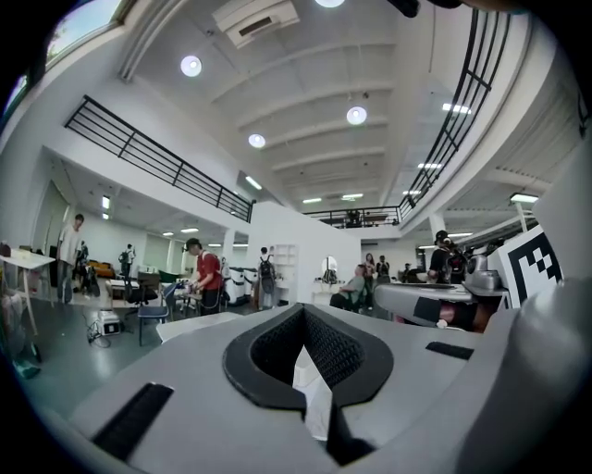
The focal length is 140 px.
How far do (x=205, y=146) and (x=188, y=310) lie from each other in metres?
4.616

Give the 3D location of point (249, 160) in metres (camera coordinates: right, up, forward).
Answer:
(-2.106, 3.224, 5.291)

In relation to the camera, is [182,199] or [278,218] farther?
[278,218]

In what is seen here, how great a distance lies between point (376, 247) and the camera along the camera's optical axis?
224.44 inches

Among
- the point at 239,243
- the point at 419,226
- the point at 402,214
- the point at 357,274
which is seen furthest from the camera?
the point at 239,243

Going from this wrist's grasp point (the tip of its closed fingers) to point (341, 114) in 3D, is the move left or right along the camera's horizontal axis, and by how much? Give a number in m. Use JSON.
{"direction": "right", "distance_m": 1.494}

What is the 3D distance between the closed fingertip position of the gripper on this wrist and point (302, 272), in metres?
4.159

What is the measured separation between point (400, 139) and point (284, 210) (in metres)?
4.907

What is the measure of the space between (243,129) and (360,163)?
5.328m

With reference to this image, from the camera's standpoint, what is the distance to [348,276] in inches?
145.81

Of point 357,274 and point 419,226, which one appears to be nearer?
point 357,274

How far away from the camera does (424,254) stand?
23.158 feet

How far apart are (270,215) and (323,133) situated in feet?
12.661

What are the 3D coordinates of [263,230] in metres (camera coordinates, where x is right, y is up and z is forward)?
(-1.295, 0.214, 4.924)

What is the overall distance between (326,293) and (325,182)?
19.942ft

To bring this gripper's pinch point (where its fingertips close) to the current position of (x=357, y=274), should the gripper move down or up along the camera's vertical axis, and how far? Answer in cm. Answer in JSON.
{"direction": "down", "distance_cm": 75.5}

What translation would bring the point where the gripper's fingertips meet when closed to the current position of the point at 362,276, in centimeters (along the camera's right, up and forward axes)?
(132.7, -78.5, 265.8)

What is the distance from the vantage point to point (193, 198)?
3.158m

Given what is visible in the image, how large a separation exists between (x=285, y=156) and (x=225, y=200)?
3.549 meters

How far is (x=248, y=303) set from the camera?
3.707m

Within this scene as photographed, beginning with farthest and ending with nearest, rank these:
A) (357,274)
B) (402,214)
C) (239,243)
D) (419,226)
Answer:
1. (239,243)
2. (402,214)
3. (419,226)
4. (357,274)

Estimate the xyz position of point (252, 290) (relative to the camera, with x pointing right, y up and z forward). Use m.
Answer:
(-1.412, -1.600, 3.924)

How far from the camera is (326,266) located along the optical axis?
155.80 inches

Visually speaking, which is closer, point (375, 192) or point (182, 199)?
point (182, 199)

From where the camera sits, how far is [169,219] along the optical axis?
388.9cm

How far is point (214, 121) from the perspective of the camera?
11.419 feet

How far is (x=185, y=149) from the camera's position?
2885 millimetres
